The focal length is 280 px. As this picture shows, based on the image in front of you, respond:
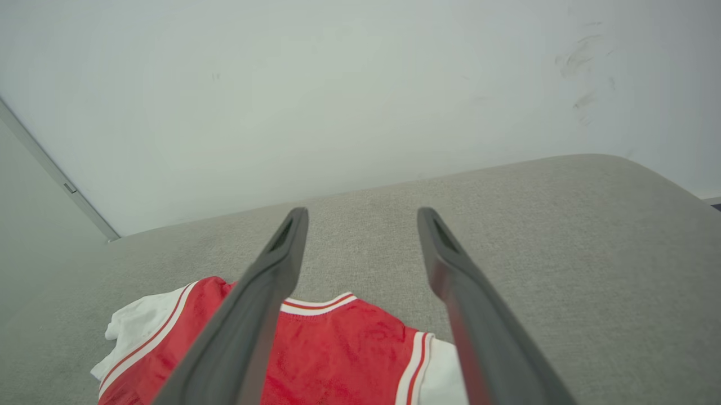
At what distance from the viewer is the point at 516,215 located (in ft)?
1.117

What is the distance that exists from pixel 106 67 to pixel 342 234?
0.738 m

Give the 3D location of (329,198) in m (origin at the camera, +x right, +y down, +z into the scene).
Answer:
(-0.055, -0.002, 0.512)

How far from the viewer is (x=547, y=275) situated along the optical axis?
0.260 m

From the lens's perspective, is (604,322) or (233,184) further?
(233,184)

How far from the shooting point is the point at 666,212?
293 millimetres

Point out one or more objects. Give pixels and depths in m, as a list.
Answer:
- garment [338,355]: 0.233 m

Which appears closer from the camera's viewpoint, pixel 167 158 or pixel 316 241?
pixel 316 241

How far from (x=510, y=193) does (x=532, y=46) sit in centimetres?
34.2

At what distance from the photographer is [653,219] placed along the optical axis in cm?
28.7

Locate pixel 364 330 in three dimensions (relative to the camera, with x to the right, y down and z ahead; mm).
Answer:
(5, 116, 241)

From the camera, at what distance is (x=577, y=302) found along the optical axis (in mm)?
232

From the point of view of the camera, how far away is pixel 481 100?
0.581m

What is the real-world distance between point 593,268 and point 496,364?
280 mm

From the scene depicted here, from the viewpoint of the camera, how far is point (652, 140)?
1.893 feet

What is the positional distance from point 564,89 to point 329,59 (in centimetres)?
49.2

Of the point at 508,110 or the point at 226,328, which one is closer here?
the point at 226,328

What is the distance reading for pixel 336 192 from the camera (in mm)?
738
